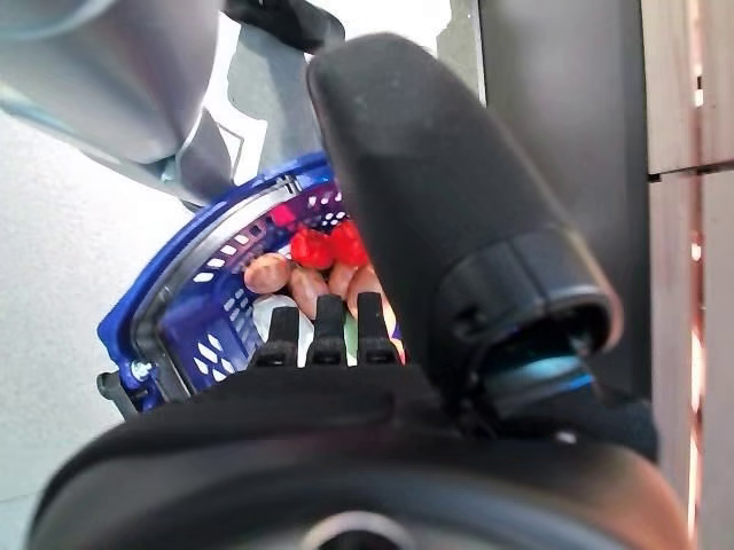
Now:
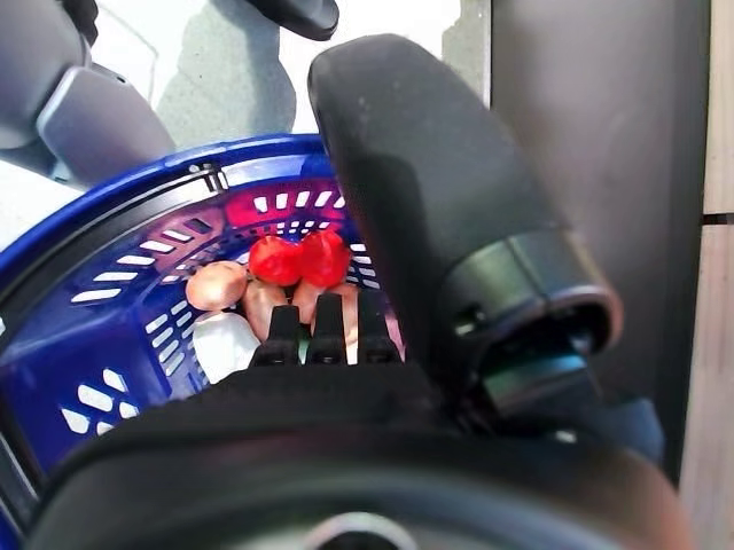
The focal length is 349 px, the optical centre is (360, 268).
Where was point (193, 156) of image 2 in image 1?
[286, 170]
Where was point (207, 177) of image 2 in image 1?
[294, 183]
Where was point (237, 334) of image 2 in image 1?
hidden
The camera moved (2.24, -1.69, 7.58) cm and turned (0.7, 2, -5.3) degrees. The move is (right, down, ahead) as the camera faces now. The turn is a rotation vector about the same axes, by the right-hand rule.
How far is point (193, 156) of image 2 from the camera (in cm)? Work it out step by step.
Match in image 1: (286, 170)
Lens distortion: small
With the camera's turn undone = (286, 170) rotated by (-0.7, -2, 5.3) degrees = (283, 167)
Parallax in x = 283 - 193 = 90 px
Pixels from centre = 283 - 360 = -77 px
Depth = (focal length × move right - pixels from centre × move ahead) / parallax = (349 × 2.24 - (-77) × 7.58) / 90 = (781.76 - (-583.66)) / 90 = 1365.42 / 90 = 15.2 cm
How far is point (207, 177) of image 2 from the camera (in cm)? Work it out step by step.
Match in image 1: (294, 183)
Lens distortion: small
With the camera's turn undone = (294, 183) rotated by (-0.7, -2, 5.3) degrees = (290, 181)
Parallax in x = 290 - 207 = 83 px
Pixels from centre = 290 - 360 = -70 px
Depth = (focal length × move right - pixels from centre × move ahead) / parallax = (349 × 2.24 - (-70) × 7.58) / 83 = (781.76 - (-530.6)) / 83 = 1312.36 / 83 = 15.8 cm
